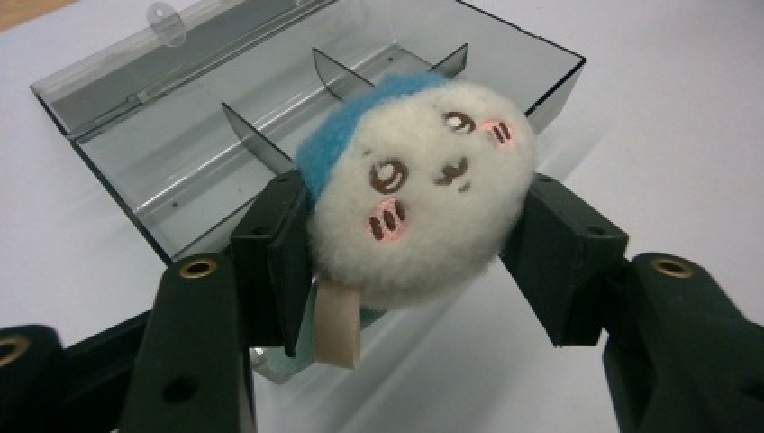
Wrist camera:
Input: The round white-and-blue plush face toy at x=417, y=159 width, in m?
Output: Somewhere near 0.05 metres.
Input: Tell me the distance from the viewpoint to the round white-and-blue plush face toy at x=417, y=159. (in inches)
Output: I'd say 3 inches.
